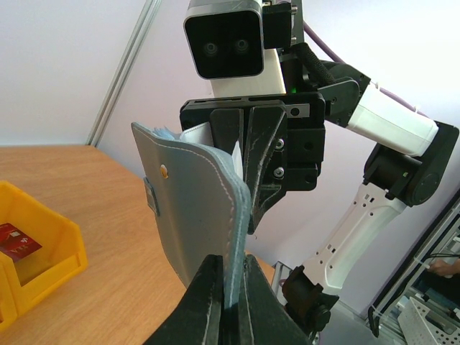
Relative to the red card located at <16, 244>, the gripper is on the right.
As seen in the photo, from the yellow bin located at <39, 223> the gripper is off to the right.
